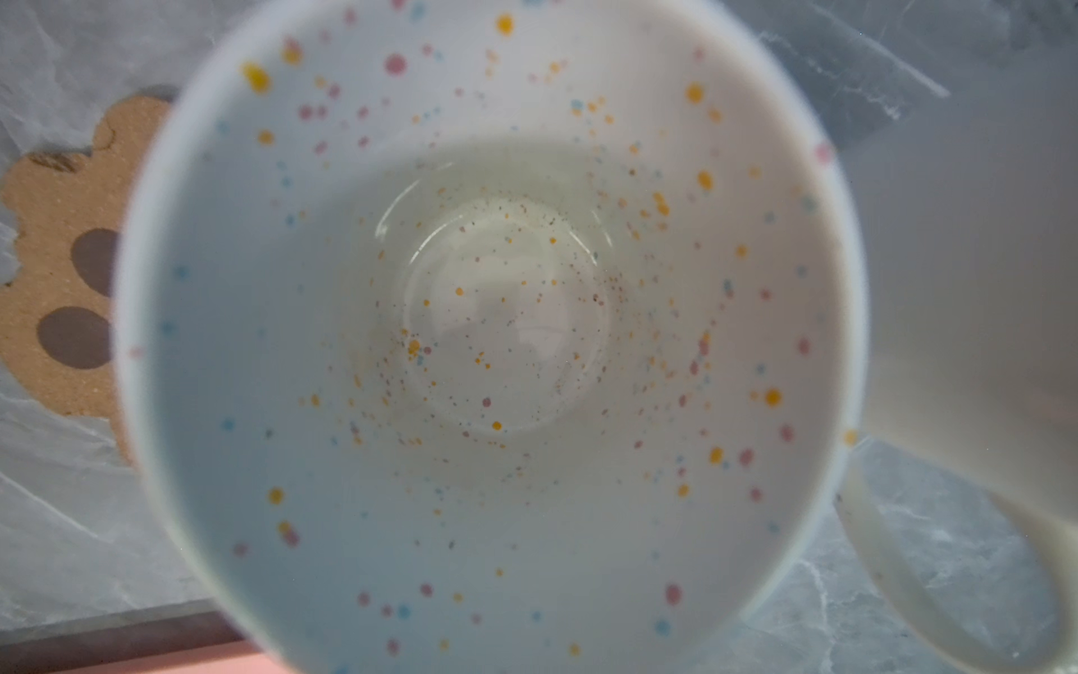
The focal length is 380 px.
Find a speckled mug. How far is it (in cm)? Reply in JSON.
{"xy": [492, 300], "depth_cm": 13.0}
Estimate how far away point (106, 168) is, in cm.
12.5
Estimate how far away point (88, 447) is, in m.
0.139
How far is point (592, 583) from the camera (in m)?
0.063
